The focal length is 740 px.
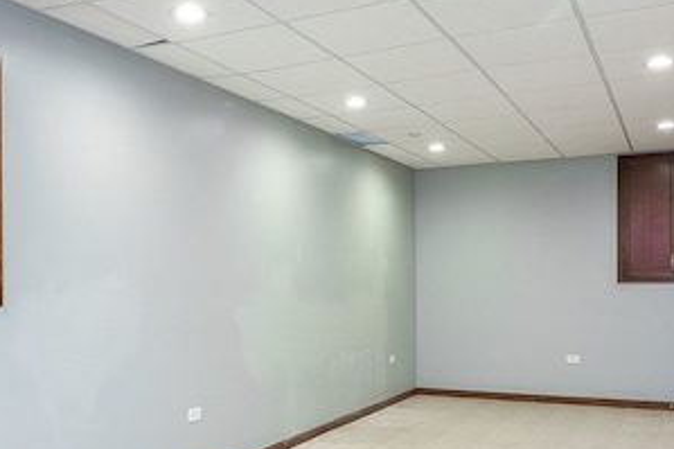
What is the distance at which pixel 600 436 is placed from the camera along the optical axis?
6546mm

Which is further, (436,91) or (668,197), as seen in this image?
(668,197)

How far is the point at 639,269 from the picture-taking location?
26.7 feet

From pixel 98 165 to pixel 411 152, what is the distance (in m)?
4.27

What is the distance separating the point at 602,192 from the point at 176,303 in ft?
17.6

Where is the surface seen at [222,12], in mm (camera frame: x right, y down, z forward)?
(-583, -1051, 3871)

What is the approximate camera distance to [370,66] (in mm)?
4811

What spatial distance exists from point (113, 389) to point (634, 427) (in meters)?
5.07

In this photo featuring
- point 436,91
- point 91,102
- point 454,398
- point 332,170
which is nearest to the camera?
point 91,102

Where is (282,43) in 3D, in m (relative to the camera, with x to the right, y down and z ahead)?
(-0.31, -1.01, 4.37)

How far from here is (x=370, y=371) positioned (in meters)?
7.68

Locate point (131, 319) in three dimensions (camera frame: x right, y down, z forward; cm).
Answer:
(-123, 57, 437)

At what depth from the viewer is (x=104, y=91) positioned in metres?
4.31

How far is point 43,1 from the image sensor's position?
372 centimetres

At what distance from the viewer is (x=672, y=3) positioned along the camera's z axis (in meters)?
3.85

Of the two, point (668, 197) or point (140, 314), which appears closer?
point (140, 314)

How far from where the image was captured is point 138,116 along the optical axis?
15.0ft

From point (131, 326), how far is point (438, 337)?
5237mm

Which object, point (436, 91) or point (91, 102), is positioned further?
point (436, 91)

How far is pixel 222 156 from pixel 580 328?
488 cm

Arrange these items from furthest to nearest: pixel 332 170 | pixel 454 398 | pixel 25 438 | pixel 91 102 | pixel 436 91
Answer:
1. pixel 454 398
2. pixel 332 170
3. pixel 436 91
4. pixel 91 102
5. pixel 25 438

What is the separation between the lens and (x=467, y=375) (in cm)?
876

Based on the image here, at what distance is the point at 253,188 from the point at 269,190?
9.5 inches
